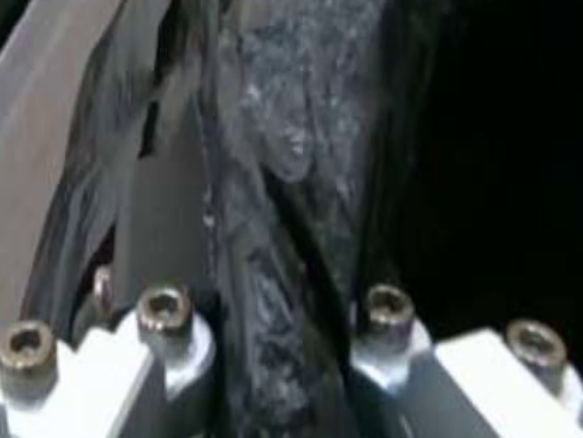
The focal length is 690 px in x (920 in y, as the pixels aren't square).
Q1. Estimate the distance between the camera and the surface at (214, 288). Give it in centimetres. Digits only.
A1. 10.6

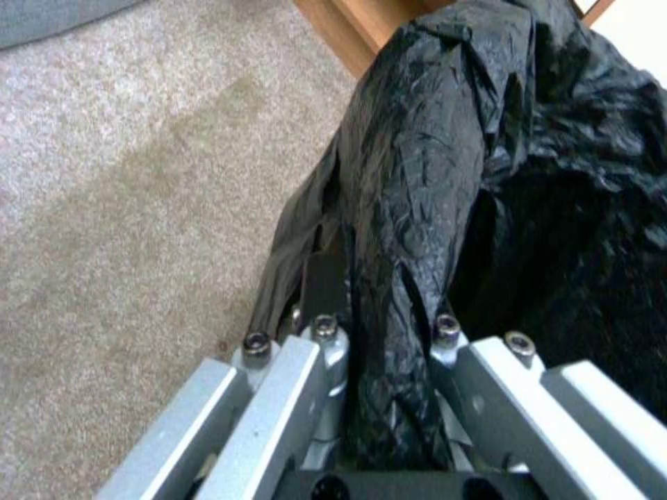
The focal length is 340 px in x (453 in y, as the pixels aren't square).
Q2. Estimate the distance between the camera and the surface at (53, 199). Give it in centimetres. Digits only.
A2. 28.1

